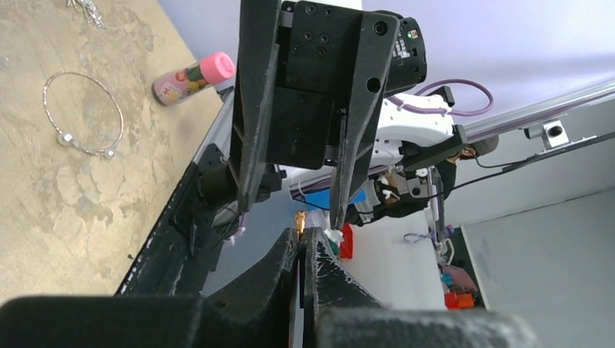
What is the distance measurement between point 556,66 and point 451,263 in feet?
8.73

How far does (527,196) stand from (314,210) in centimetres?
271.7

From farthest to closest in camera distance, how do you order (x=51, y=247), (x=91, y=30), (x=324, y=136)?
(x=91, y=30) > (x=51, y=247) > (x=324, y=136)

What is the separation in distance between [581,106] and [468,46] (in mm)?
288

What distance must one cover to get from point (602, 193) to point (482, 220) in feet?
3.13

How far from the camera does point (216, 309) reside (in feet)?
0.13

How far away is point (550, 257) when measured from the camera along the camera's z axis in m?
2.70

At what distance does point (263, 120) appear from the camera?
18.9 cm

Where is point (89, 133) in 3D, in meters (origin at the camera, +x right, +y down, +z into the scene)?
(-0.264, -0.049, 0.447)

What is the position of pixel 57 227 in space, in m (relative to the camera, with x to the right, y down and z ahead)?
(-0.256, 0.055, 0.378)

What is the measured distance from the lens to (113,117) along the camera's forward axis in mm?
487

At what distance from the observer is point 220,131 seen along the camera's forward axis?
719mm

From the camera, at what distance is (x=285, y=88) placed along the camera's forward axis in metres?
0.22

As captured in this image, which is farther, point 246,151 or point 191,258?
point 191,258

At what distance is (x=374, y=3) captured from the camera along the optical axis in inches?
26.23

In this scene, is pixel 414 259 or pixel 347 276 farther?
pixel 414 259

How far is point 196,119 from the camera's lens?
2.170 feet

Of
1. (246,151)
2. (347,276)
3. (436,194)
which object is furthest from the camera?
(436,194)

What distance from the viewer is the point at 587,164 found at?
2682 mm

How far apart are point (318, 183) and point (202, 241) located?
420 mm

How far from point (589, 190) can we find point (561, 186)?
241 mm

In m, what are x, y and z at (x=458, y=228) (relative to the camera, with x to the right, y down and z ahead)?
(1.394, 0.506, 3.252)

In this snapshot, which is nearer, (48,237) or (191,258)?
(48,237)
